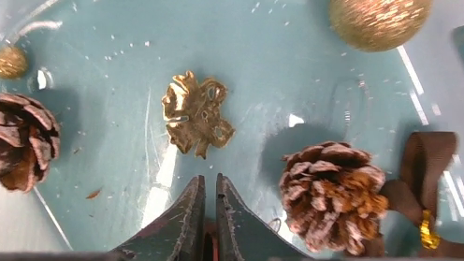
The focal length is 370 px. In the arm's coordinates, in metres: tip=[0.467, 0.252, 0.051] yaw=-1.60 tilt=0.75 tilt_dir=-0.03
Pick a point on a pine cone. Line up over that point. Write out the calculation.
Pine cone: pixel (15, 133)
Where the gripper would land: (211, 169)
Offset right in the picture ≈ -0.076 m
Offset up in the picture ≈ 0.020 m
Picture right, in the arm's axes = (cos(yaw), sin(yaw)) = (cos(-1.60), sin(-1.60)) = (-0.029, -1.000)
Picture up, in the arm's axes = (-sin(yaw), cos(yaw)) = (1.000, -0.029)
Move = offset right × picture right + offset up × picture up = -0.076 × (-0.029, -1.000) + 0.020 × (1.000, -0.029) = (0.022, 0.075) m
New position = tip + move = (0.467, 0.252) + (0.022, 0.075) = (0.489, 0.327) m
Length of the move = √(0.022² + 0.075²) = 0.078 m
Lined up already (within 0.02 m)? 0.078 ≥ 0.02, so no
